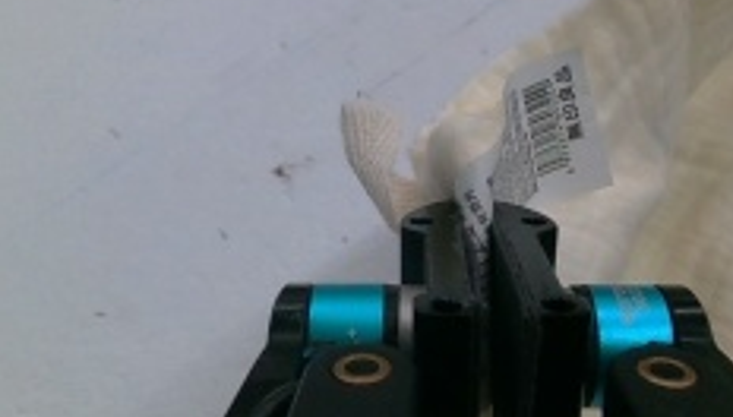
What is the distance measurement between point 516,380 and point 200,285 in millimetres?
126

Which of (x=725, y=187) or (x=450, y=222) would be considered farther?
(x=725, y=187)

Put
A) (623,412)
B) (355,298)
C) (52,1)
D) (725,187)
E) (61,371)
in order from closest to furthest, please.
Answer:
(623,412)
(355,298)
(61,371)
(725,187)
(52,1)

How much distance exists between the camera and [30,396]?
6.78 inches

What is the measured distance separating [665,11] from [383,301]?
4.35 inches

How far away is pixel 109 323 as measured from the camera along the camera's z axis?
0.602 feet

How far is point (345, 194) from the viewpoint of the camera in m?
0.21

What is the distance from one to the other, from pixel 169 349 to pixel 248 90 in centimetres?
9.6

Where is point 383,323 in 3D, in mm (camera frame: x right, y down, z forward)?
(2, 14, 84)

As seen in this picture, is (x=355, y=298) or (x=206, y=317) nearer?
(x=355, y=298)

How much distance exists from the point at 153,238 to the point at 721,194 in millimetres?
169

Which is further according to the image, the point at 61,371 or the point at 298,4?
the point at 298,4

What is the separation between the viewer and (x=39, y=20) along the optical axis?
26.1 cm

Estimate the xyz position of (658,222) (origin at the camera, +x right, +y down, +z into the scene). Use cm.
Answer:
(8.6, 0.4, 19.7)

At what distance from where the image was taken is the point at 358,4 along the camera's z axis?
0.856 feet

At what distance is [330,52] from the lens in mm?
246

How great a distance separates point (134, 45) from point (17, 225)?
0.08 meters

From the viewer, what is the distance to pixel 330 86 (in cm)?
23.5

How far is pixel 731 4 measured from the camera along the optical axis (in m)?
0.17

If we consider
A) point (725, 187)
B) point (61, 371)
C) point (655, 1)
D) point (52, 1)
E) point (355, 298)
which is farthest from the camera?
point (52, 1)

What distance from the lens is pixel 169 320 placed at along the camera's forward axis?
18.4cm

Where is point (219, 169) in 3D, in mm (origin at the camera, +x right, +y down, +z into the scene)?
(-45, -12, 215)

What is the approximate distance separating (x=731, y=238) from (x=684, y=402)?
151mm
